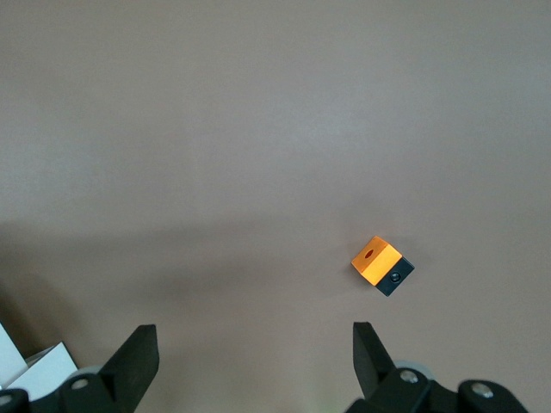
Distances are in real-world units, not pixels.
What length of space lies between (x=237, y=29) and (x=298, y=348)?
612mm

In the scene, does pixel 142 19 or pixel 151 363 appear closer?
pixel 151 363

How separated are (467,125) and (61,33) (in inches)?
29.49

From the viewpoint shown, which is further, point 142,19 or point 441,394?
point 142,19

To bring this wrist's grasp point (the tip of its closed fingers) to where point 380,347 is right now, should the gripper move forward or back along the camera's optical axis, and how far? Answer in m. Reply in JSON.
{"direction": "back", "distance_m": 0.038}

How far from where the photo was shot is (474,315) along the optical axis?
663 mm

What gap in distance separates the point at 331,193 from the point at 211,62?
1.054 feet

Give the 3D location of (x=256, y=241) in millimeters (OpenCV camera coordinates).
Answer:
(-39, 64, 635)

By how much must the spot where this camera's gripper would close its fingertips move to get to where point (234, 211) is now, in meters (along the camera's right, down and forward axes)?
(-0.070, -0.053, 0.463)

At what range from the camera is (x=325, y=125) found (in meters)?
0.609

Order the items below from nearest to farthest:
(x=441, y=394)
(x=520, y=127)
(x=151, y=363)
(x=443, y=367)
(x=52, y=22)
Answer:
(x=441, y=394)
(x=151, y=363)
(x=52, y=22)
(x=520, y=127)
(x=443, y=367)

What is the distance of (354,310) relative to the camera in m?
0.657

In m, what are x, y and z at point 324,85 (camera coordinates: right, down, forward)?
(0.084, -0.221, 0.600)

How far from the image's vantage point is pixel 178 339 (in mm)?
658

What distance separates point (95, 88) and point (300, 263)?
1.621ft

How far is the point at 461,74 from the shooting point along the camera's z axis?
0.601 metres

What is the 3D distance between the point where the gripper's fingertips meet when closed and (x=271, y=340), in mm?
539

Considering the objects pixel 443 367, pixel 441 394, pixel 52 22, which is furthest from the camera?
pixel 443 367

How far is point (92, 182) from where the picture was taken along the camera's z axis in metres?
0.615

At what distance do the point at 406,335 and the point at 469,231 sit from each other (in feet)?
0.794

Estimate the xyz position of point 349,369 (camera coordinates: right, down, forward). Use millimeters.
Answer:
(145, 329, 674)

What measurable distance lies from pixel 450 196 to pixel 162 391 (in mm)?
691

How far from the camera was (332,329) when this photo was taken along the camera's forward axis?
0.662 metres

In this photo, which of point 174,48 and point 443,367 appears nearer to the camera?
point 174,48

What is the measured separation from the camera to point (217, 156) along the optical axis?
0.613 metres

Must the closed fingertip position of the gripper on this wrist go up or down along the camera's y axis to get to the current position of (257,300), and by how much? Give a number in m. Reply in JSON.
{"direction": "down", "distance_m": 0.122}

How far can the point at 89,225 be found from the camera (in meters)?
0.625
